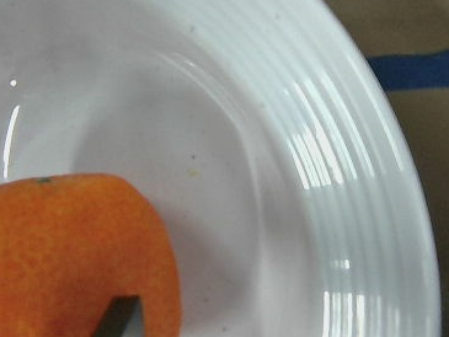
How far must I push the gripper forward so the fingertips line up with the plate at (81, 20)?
0.8 inches

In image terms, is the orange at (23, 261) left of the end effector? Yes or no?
yes

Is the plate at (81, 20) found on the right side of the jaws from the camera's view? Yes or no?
no

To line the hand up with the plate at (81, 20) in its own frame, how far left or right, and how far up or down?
left by 2.6 inches and up by 3.2 inches

